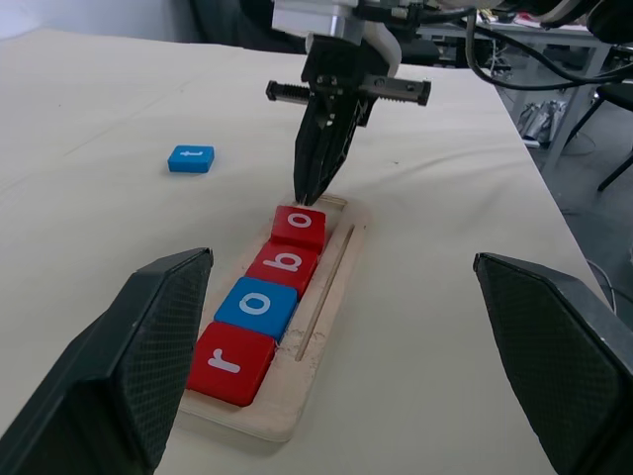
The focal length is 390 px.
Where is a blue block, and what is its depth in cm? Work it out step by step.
Position in the image: (258, 306)
Edges: (227, 296), (290, 316)
Size in the image = √((290 - 227)² + (316 - 296)²) = 66 px
Real size ≈ 3.1 cm
Distance = focal length × real size / size in the image = 390 × 3.1 / 66 = 18.3 cm
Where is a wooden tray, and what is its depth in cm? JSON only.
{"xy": [271, 418], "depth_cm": 13.8}
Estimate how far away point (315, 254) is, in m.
0.209
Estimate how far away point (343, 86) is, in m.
0.232
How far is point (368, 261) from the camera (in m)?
0.226
